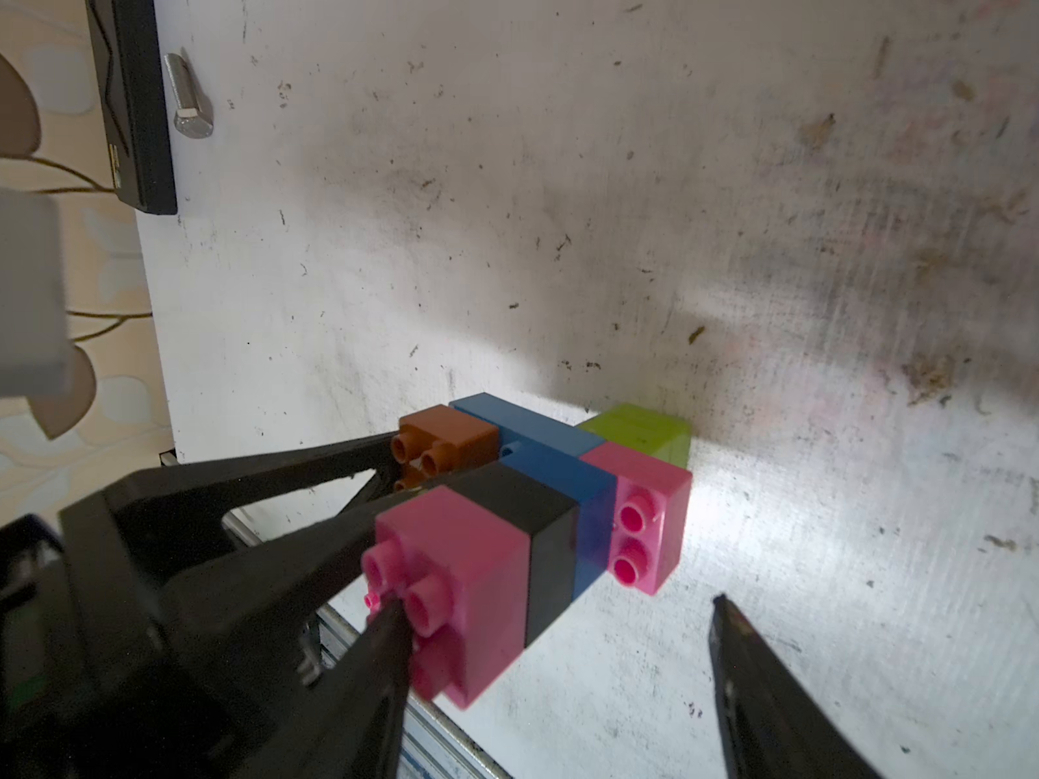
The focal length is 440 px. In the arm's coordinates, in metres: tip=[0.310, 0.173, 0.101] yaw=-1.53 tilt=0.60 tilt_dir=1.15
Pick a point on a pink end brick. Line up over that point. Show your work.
Pink end brick: at (654, 485)
Where the gripper would land: (643, 531)
Error right in the picture ≈ 0.002 m
Error up in the picture ≈ 0.013 m
Picture right, in the arm's axes = (cos(yaw), sin(yaw)) = (cos(-1.53), sin(-1.53)) = (0.041, -0.999)
Picture up, in the arm's axes = (-sin(yaw), cos(yaw)) = (0.999, 0.041)
Move = error right × picture right + error up × picture up = 0.002 × (0.041, -0.999) + 0.013 × (0.999, 0.041) = (0.013, -0.001) m
Goal = tip + move = (0.310, 0.173) + (0.013, -0.001) = (0.323, 0.172) m
Length of the move = √(0.013² + (-0.001)²) = 0.013 m
Lined up to begin with (within 0.02 m)? 0.013 < 0.02, so yes
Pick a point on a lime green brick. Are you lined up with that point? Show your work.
Lime green brick: at (654, 433)
Where the gripper would land: (643, 531)
Error right in the picture ≈ -0.011 m (measured parallel to the ground, though from here the point appears right of the landing spot)
Error up in the picture ≈ 0.016 m
Picture right, in the arm's axes = (cos(yaw), sin(yaw)) = (cos(-1.53), sin(-1.53)) = (0.041, -0.999)
Picture up, in the arm's axes = (-sin(yaw), cos(yaw)) = (0.999, 0.041)
Move = error right × picture right + error up × picture up = -0.011 × (0.041, -0.999) + 0.016 × (0.999, 0.041) = (0.016, 0.012) m
Goal = tip + move = (0.310, 0.173) + (0.016, 0.012) = (0.326, 0.185) m
Length of the move = √(0.016² + 0.012²) = 0.02000 m
Lined up (within 0.02 m)? 0.02000 ≥ 0.02, so no
